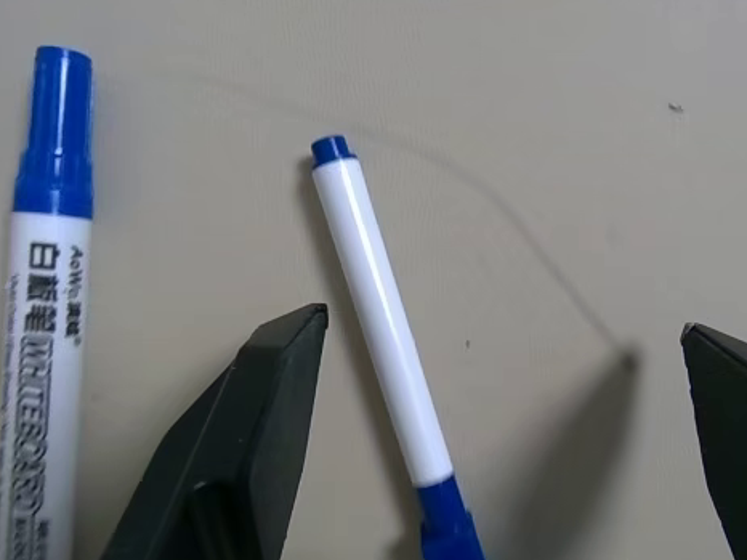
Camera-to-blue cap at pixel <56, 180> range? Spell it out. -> twelve centimetres
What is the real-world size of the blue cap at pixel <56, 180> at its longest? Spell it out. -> three centimetres
